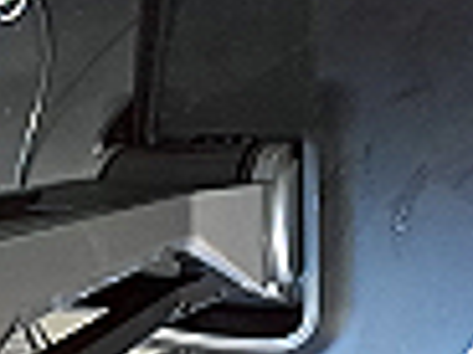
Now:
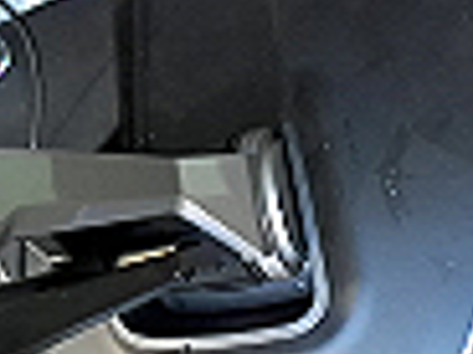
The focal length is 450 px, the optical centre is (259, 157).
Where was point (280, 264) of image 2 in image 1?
[277, 290]
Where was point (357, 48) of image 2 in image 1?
[395, 72]
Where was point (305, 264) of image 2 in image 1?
[299, 279]
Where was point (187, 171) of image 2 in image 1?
[201, 209]
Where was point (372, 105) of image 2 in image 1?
[399, 136]
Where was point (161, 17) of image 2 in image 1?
out of view
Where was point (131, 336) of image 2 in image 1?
hidden
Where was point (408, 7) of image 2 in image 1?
[459, 38]
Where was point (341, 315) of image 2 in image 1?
[327, 336]
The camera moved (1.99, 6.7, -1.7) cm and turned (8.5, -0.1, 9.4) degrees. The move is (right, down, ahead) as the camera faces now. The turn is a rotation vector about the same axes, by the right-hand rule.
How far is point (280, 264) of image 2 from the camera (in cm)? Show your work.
Match in image 1: (277, 290)
Lens distortion: small
Corrected for the turn = (277, 290) rotated by (-8.5, 0.1, -9.4) degrees = (307, 361)
Parallax in y = 361 - 264 = 97 px
Pixels from centre = 361 - 157 = 204 px
Depth = (focal length · move down - pixels from centre · move ahead) / parallax = (450 · 6.7 - 204 · (-1.7)) / 97 = (3015 - (-346.8)) / 97 = 3361.8 / 97 = 34.7 cm
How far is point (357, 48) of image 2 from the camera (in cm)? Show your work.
Match in image 1: (395, 72)
Lens distortion: small
Corrected for the turn = (395, 72) rotated by (-8.5, 0.1, -9.4) degrees = (383, 119)
Parallax in y = 119 - 48 = 71 px
Pixels from centre = 119 - 157 = -38 px
Depth = (focal length · move down - pixels from centre · move ahead) / parallax = (450 · 6.7 - (-38) · (-1.7)) / 71 = (3015 - 64.6) / 71 = 2950.4 / 71 = 41.6 cm
